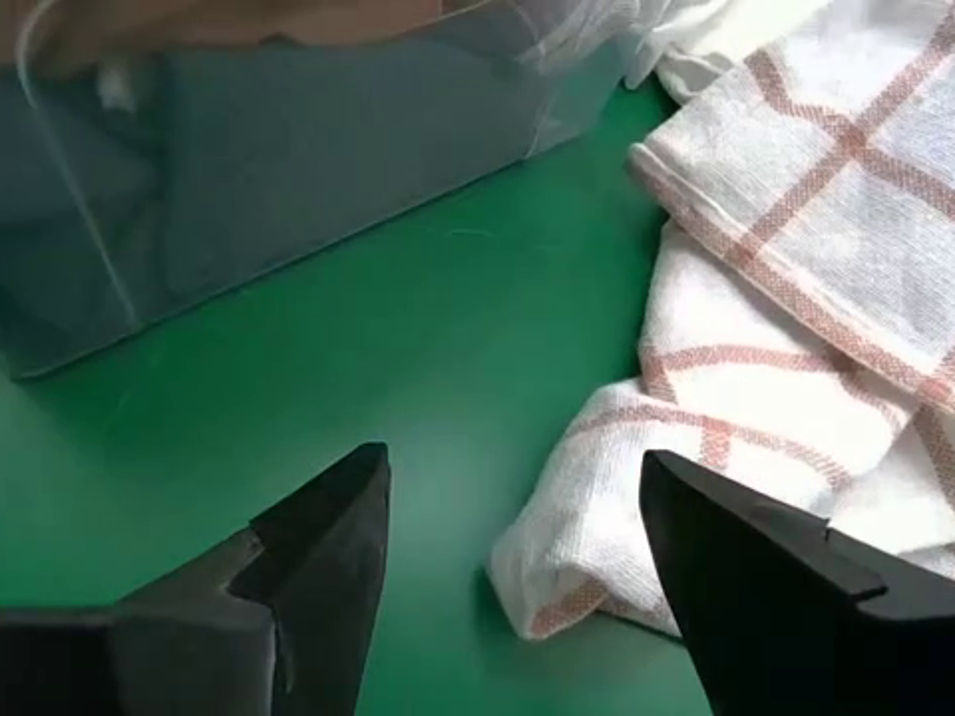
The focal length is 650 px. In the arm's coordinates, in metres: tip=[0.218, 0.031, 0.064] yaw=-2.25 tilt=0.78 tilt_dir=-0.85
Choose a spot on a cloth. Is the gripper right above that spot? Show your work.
Cloth: pixel (864, 331)
Going straight down, the gripper lands at: (450, 532)
Gap right in the picture: about 0.121 m
Gap up in the picture: about 0.058 m
Picture right, in the arm's axes = (cos(yaw), sin(yaw)) = (cos(-2.25), sin(-2.25)) = (-0.628, -0.778)
Picture up, in the arm's axes = (-sin(yaw), cos(yaw)) = (0.778, -0.628)
Move = gap right * picture right + gap up * picture up = 0.121 * (-0.628, -0.778) + 0.058 * (0.778, -0.628) = (-0.031, -0.131) m
Goal = tip + move = (0.218, 0.031) + (-0.031, -0.131) = (0.187, -0.100) m
Distance to move = sqrt((-0.031)^2 + (-0.131)^2) = 0.135 m
Lined up (within 0.02 m)? 0.135 >= 0.02, so no
